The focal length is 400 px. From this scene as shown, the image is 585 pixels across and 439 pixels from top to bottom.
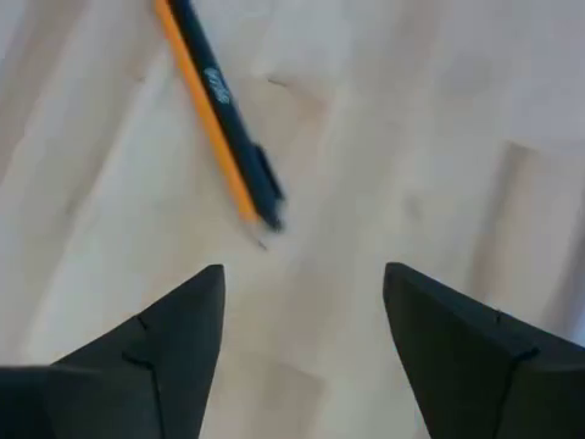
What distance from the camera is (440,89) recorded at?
19.8cm

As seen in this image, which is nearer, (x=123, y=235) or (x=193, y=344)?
(x=193, y=344)

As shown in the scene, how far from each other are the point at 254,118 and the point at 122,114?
0.211 feet

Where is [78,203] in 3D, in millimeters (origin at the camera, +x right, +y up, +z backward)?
(-101, 8, -183)

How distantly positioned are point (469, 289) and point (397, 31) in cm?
13.1

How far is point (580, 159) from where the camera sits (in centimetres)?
19.5

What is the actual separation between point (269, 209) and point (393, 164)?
63 millimetres

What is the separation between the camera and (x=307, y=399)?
174mm

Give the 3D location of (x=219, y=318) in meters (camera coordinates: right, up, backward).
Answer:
(-0.018, -0.024, -0.096)

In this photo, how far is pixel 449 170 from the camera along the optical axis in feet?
0.63

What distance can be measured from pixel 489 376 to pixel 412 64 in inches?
6.70

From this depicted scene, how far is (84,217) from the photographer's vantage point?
0.18m

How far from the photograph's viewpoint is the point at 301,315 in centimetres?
17.9

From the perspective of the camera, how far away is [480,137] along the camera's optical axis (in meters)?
0.20

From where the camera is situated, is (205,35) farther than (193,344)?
Yes

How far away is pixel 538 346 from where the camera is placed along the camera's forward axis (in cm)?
6.6

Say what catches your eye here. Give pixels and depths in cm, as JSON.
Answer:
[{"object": "pencil", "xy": [224, 151], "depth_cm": 18.2}]
